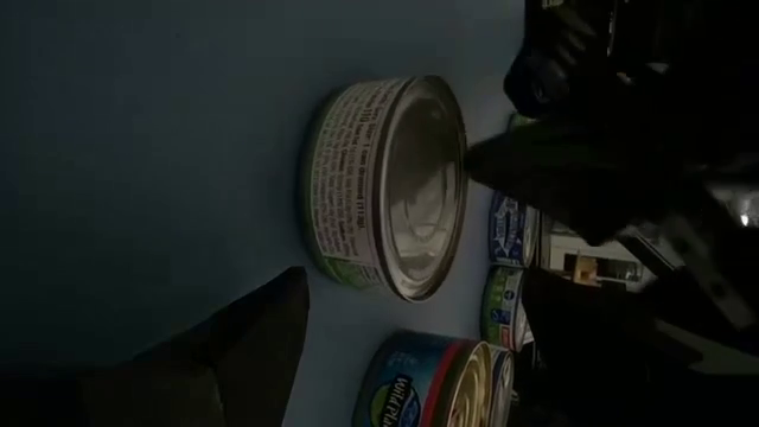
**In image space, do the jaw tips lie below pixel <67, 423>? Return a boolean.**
False

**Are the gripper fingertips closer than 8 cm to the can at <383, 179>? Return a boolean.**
True

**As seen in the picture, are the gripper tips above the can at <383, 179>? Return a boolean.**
False

